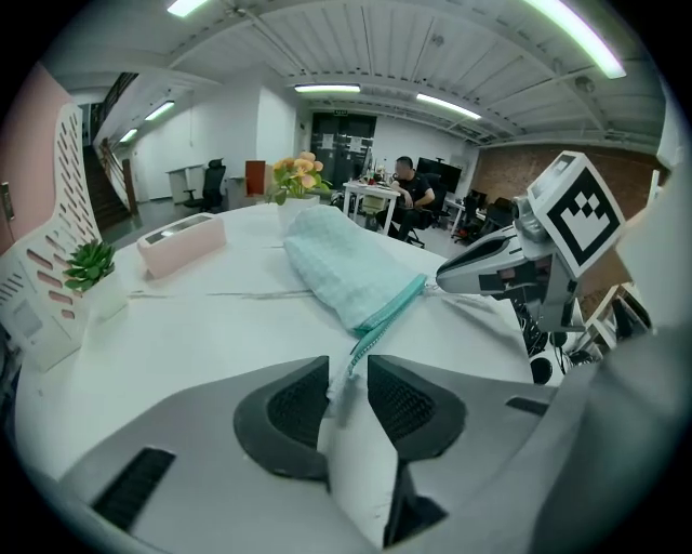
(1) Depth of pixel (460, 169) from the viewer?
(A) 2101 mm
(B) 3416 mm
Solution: B
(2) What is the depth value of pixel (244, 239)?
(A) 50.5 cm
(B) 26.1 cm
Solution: B
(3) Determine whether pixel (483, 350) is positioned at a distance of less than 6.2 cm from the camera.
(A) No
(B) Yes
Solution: A
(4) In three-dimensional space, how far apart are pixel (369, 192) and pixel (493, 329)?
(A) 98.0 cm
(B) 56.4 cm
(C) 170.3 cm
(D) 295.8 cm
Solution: C
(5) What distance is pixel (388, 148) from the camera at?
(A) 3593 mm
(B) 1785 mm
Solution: A
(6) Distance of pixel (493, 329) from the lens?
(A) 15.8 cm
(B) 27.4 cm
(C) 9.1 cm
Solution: A
